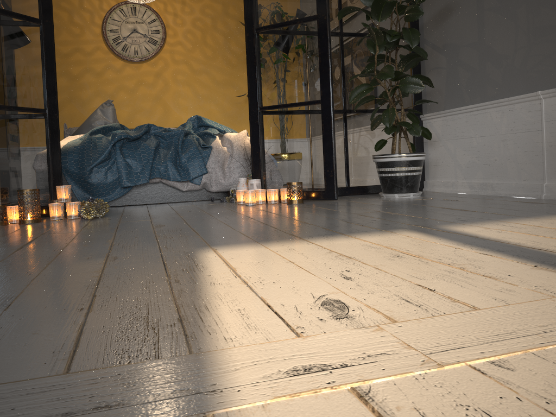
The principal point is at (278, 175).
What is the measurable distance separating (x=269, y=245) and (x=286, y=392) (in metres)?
1.00

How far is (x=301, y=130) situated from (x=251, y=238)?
1.65m

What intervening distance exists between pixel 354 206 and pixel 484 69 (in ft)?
4.24

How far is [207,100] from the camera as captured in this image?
5.98 m

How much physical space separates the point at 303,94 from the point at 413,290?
2429 mm

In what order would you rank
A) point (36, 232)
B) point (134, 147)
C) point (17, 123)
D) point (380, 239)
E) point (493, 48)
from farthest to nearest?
point (134, 147), point (493, 48), point (17, 123), point (36, 232), point (380, 239)

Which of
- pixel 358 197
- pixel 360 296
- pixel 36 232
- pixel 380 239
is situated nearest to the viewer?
pixel 360 296

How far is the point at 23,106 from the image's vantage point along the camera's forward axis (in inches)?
113

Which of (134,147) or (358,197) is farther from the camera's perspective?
(134,147)

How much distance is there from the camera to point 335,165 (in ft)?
10.3

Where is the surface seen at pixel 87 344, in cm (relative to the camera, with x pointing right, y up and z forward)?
(-28, -25, 72)

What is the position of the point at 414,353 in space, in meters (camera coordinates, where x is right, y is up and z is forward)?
(0.18, -0.23, 0.62)

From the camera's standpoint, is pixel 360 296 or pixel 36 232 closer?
pixel 360 296

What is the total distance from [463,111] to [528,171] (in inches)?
26.6

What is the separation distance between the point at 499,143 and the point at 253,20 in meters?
1.83

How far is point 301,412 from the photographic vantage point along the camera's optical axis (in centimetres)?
49

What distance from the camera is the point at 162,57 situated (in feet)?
19.1

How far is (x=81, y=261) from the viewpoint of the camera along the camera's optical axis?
54.3 inches

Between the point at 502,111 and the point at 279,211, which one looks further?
the point at 502,111

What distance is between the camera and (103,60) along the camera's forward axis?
5.64 metres

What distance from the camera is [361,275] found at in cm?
107

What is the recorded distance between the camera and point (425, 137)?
339 cm

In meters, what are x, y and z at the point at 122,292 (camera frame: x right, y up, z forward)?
(-0.33, -0.25, 1.01)
